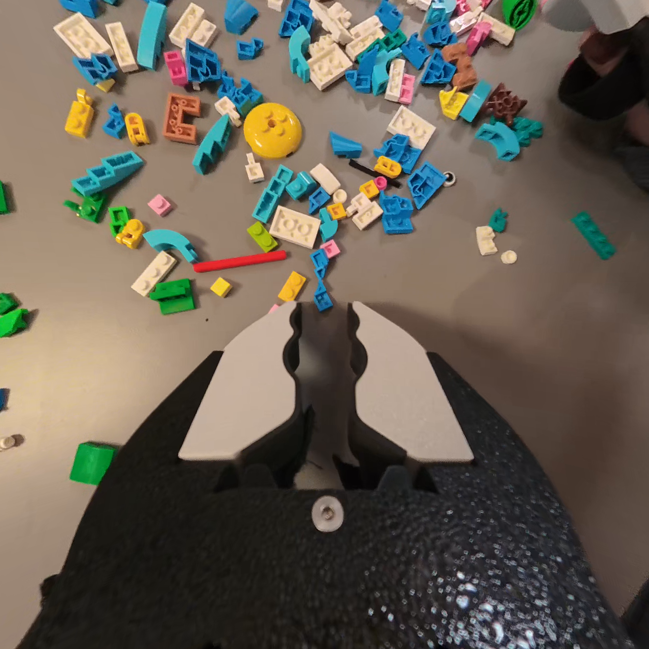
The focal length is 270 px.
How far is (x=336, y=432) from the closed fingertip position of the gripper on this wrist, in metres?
0.067

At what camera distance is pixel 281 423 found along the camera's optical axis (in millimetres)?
69

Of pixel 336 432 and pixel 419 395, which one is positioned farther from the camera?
pixel 336 432

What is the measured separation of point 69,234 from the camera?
0.138m

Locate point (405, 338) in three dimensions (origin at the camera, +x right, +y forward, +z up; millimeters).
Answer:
(30, 102, -5)

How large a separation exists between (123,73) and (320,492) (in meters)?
0.221

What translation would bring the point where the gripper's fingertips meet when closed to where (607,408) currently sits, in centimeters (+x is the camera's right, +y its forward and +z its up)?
(16.7, 1.7, -5.9)

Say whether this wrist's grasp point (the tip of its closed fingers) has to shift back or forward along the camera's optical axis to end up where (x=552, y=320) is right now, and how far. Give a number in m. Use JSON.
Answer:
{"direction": "forward", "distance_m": 0.018}

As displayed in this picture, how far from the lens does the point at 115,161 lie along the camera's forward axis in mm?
138

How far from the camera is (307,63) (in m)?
0.153

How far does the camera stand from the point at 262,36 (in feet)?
0.517

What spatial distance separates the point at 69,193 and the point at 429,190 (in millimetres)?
193

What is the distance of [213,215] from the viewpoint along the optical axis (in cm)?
14.7

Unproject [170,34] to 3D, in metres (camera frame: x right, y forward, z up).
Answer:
(-0.083, 0.146, 0.155)

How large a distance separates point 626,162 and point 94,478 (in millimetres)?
349

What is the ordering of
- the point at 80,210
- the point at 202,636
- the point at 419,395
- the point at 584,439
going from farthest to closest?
the point at 584,439, the point at 80,210, the point at 419,395, the point at 202,636

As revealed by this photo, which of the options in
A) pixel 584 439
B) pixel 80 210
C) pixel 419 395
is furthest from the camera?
pixel 584 439

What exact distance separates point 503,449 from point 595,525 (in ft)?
0.542

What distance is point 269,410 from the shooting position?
2.88 inches

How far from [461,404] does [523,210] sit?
154mm

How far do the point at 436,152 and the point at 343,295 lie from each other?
0.344ft

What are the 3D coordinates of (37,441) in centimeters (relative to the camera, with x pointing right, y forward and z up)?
(-13.6, 12.8, -5.5)

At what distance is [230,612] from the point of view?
0.128ft

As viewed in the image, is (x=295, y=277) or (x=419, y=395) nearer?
(x=419, y=395)

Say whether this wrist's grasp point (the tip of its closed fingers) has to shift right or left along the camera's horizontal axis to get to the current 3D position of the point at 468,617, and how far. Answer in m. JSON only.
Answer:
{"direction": "right", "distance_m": 0.020}

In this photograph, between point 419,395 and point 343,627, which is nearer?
point 343,627

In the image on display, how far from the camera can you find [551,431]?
0.512ft
